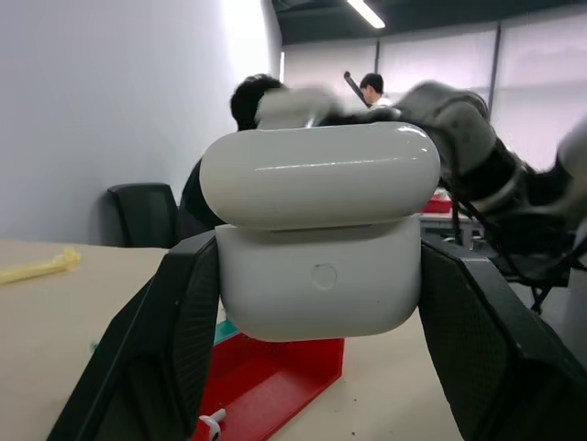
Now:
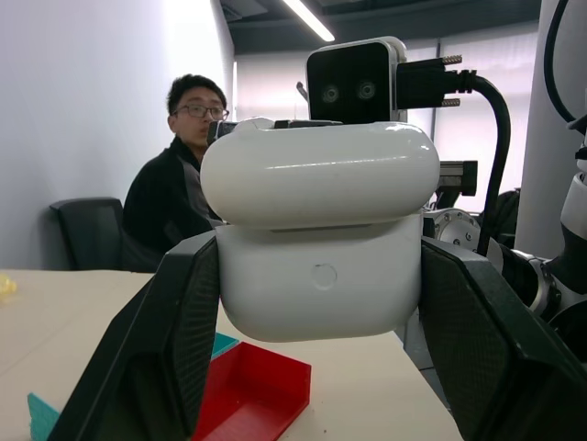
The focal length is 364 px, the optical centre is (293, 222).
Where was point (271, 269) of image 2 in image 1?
moved
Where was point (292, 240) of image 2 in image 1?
moved
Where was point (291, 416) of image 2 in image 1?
[322, 384]
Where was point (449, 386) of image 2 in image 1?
on the gripper
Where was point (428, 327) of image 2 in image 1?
on the gripper
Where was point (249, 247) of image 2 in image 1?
moved
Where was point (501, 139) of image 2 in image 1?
moved
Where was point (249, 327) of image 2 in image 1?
on the gripper
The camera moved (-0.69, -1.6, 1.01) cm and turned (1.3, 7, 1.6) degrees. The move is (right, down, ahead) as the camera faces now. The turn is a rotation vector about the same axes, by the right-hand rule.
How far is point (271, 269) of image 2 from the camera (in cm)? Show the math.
Match in image 1: it moved, so can't triangulate
Depth ≈ 8.7 cm
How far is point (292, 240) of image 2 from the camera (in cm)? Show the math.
Match in image 1: it moved, so can't triangulate
Depth ≈ 8.7 cm
